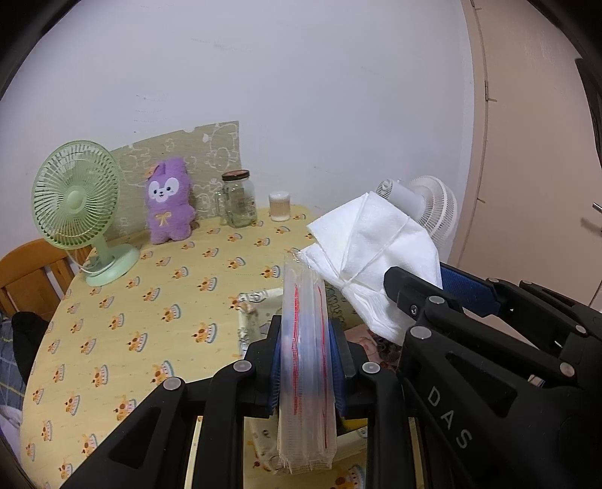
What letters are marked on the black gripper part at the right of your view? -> The letters "DAS" are marked on it in a light colour.
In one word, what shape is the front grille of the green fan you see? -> Round
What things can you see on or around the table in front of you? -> I can see a green fan, a purple plush toy, a glass jar with a dark lid, a small white container, a white fan, a folded white cloth or tissue, and a clear plastic packet with red lines.
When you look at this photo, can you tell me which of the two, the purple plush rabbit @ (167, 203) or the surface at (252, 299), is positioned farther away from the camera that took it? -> the purple plush rabbit @ (167, 203)
